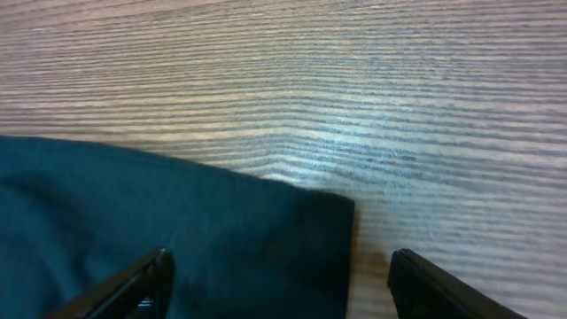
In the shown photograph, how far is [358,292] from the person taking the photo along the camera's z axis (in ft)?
0.406

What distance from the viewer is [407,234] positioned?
0.407 feet

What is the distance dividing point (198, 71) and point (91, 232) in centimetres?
10.6

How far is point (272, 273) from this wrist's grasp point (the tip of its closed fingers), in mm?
42

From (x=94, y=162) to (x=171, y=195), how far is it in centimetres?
5.3

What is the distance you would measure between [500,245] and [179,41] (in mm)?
190

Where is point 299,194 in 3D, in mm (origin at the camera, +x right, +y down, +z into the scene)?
(9, 17, 136)

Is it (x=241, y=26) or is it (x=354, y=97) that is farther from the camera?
(x=241, y=26)

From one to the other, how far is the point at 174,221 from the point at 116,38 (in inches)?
4.83

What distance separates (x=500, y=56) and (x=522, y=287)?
0.327 feet

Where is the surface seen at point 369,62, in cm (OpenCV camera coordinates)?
(4.4, -4.8, 14.3)

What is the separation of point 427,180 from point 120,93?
0.173m

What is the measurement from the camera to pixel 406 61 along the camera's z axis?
0.456ft

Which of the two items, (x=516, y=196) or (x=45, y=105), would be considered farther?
(x=45, y=105)

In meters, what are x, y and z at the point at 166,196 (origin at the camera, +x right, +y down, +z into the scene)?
(-0.060, 0.020, 0.151)

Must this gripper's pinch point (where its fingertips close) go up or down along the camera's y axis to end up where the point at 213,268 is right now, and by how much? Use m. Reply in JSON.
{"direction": "down", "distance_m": 0.019}

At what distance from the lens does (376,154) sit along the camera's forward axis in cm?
13.3

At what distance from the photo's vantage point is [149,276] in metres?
0.078

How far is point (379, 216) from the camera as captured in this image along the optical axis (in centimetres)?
12.8

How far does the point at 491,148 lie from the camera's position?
124 mm

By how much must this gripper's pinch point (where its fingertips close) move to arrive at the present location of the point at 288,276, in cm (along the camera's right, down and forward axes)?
(0.4, 1.9, 3.6)

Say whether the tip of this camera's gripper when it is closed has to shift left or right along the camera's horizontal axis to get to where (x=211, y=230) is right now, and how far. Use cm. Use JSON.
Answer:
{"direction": "left", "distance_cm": 3.4}

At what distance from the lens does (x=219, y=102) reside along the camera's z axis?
15.5 centimetres

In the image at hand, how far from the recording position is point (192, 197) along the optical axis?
0.485 ft

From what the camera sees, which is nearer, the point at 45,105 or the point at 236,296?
the point at 236,296
